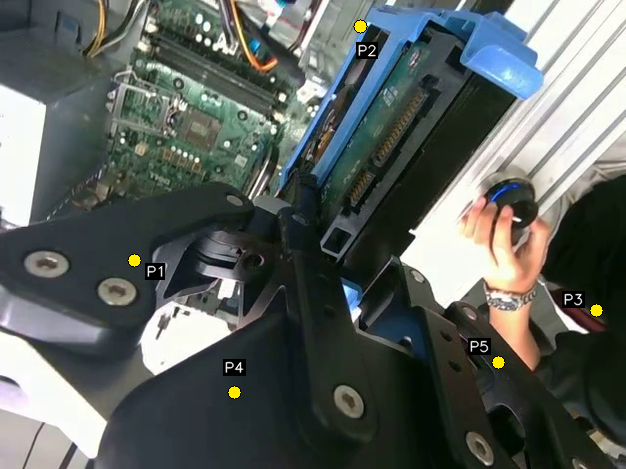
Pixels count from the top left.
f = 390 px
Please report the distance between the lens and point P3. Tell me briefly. Close to 790 mm.
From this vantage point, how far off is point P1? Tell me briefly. Roughly 74 mm from the viewpoint.
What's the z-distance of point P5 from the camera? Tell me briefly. Point P5 sits about 101 mm away.
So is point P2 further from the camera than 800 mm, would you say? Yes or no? no
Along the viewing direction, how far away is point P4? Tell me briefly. I'd estimate 64 mm.
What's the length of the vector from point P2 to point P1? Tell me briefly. That's roughly 398 mm.
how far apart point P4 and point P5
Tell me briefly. Just about 73 mm.
